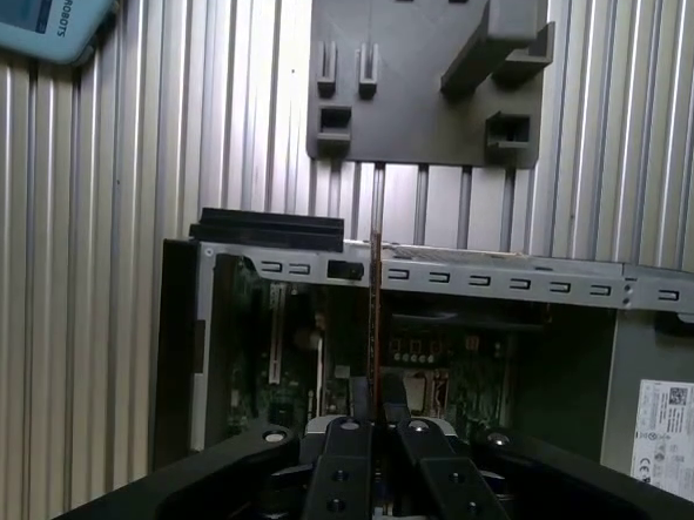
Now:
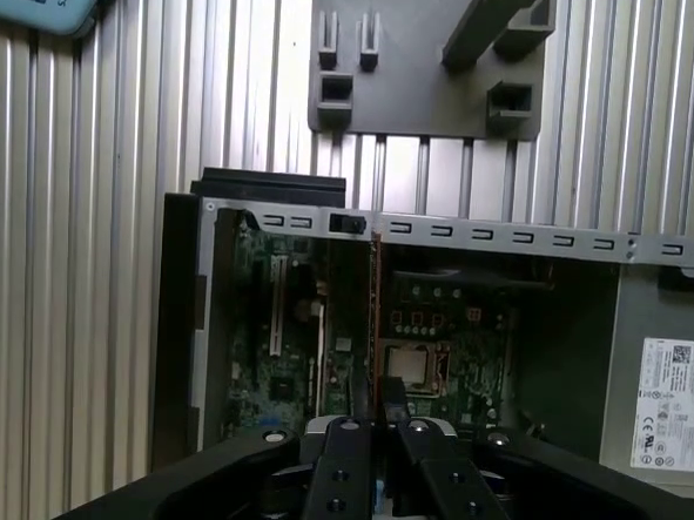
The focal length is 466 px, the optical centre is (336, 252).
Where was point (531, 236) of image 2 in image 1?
[528, 282]
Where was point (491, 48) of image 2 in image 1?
[490, 77]
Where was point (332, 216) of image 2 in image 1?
[330, 263]
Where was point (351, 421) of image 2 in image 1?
on the gripper
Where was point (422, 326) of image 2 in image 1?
[420, 354]
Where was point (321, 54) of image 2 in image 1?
[319, 84]
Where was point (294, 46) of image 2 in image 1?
[292, 73]
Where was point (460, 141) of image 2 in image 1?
[459, 168]
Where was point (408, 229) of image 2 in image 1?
[405, 275]
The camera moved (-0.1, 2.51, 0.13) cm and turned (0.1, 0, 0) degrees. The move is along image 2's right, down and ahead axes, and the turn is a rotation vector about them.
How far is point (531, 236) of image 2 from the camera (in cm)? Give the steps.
Match in image 1: (528, 282)
Lens distortion: small
Without the rotation = (528, 282) rotated by (-0.1, 0, 0) degrees = (528, 283)
Parallax in y = 283 - 236 = 47 px
Pixels from centre = 283 - 252 = 31 px
Depth = (focal length * move down - pixels from centre * move ahead) / parallax = (466 * 2.51 - 31 * 0.13) / 47 = (1169.66 - 4.03) / 47 = 1165.63 / 47 = 24.8 cm
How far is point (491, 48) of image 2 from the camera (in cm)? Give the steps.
Match in image 1: (490, 77)
Lens distortion: small
Without the rotation = (490, 77) rotated by (-0.1, 0, 0) degrees = (490, 78)
Parallax in y = 78 - 48 = 30 px
Pixels from centre = 78 - 252 = -174 px
Depth = (focal length * move down - pixels from centre * move ahead) / parallax = (466 * 2.51 - (-174) * 0.13) / 30 = (1169.66 - (-22.62)) / 30 = 1192.28 / 30 = 39.7 cm
